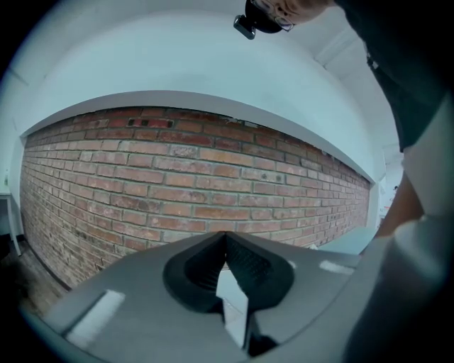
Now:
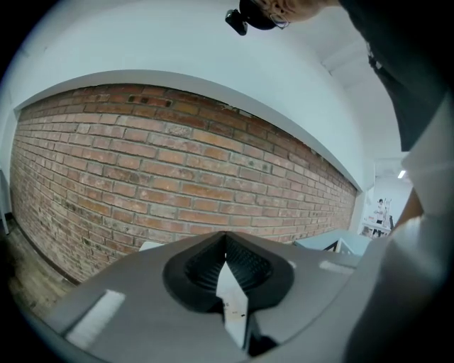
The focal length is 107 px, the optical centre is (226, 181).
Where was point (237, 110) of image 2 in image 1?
[243, 122]
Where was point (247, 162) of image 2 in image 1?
[259, 176]
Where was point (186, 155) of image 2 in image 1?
[196, 177]
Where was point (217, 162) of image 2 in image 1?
[228, 180]
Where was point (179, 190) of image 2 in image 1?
[192, 214]
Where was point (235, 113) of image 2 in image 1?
[240, 125]
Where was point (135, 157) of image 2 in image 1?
[142, 183]
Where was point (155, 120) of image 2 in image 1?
[158, 142]
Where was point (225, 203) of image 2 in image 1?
[242, 222]
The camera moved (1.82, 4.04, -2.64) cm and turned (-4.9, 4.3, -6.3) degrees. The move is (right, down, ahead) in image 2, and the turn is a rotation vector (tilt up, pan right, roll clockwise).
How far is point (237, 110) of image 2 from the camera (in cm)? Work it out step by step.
Match in image 1: (243, 122)
Lens distortion: too large to triangulate
Estimated depth ≈ 46.7 cm
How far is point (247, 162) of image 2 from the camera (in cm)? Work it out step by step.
Match in image 1: (259, 176)
Lens distortion: small
With the camera's turn undone = (259, 176) rotated by (4.9, -4.3, 6.3) degrees = (251, 170)
Disparity in y = 170 - 162 = 8 px, too small to triangulate
Estimated depth ≈ 49.6 cm
